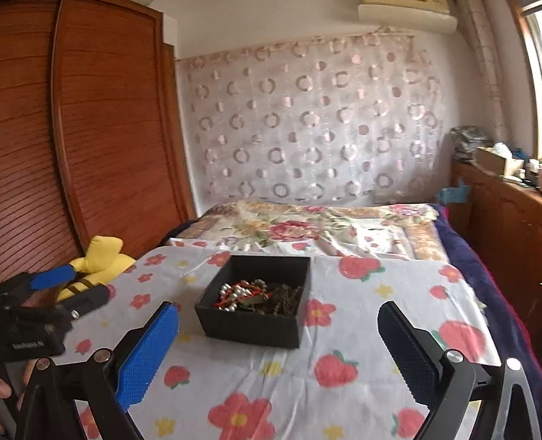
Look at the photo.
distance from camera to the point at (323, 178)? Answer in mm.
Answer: Approx. 2097mm.
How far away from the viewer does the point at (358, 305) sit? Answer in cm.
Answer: Approx. 31.7cm.
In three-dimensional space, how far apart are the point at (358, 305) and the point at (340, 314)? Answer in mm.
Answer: Approx. 32mm.
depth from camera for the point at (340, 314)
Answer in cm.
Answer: Approx. 30.6cm.
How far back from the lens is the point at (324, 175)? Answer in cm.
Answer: Approx. 208.6cm.
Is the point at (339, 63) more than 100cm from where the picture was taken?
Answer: Yes.
